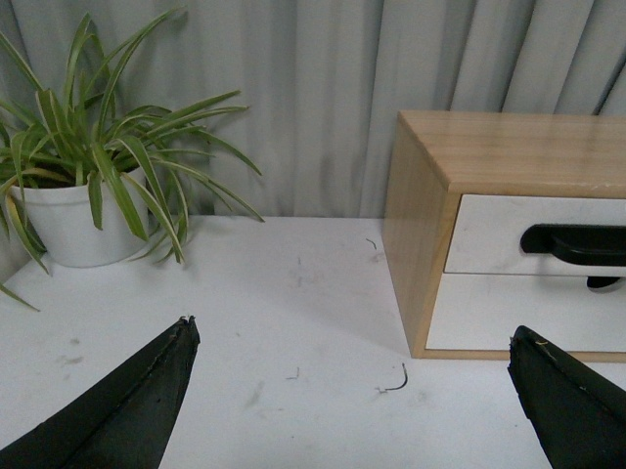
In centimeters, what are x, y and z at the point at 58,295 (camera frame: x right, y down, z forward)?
(-32.9, 7.1, 49.9)

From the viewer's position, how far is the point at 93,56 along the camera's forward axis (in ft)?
1.798

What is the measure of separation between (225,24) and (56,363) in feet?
1.537

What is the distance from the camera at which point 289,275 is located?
55.4 centimetres

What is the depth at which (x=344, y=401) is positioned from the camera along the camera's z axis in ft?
1.229

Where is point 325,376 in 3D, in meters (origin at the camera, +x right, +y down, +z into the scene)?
(0.013, 0.140, 0.400)

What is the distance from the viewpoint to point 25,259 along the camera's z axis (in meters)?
0.559

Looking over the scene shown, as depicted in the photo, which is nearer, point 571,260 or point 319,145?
point 571,260

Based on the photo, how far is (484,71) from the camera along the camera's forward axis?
1.810 ft

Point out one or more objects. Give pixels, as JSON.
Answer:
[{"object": "potted plant", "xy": [87, 186]}]

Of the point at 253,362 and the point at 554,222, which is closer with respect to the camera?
the point at 554,222

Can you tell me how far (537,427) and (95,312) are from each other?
0.502 metres

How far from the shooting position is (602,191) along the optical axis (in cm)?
32.0

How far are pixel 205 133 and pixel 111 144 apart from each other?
159 mm

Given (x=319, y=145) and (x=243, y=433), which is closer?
(x=243, y=433)

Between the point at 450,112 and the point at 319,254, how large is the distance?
0.901ft

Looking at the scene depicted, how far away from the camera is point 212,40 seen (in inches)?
21.35

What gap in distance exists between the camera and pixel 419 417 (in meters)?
0.361
